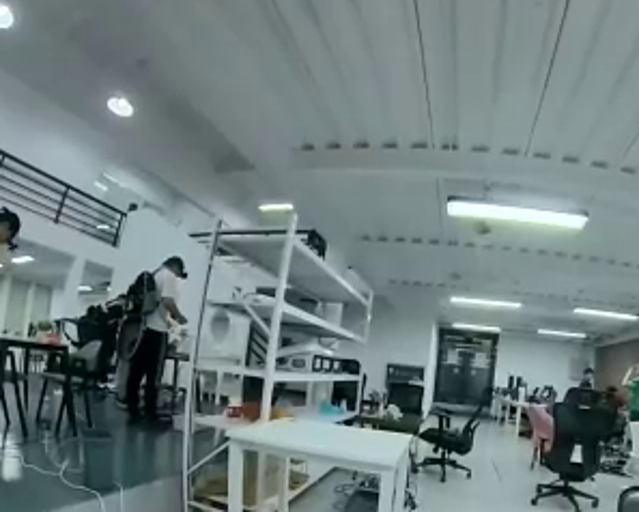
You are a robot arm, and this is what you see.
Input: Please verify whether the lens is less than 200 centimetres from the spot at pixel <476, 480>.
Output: no
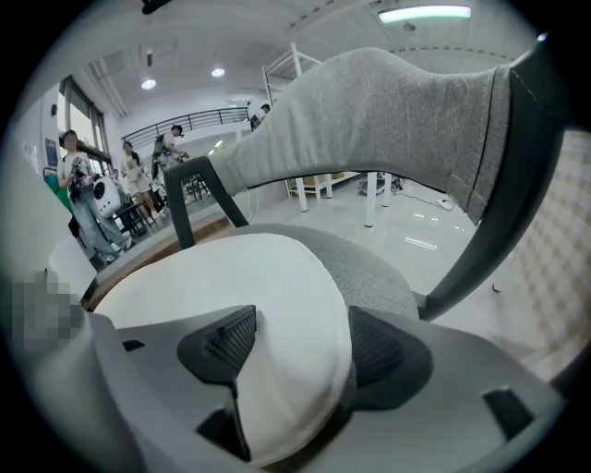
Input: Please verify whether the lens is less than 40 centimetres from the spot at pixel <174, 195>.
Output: yes
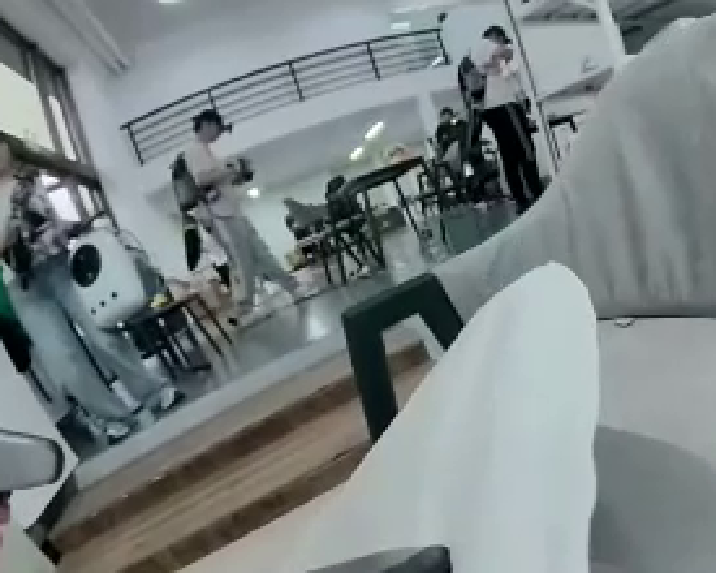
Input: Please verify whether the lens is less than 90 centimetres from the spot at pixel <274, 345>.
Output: no
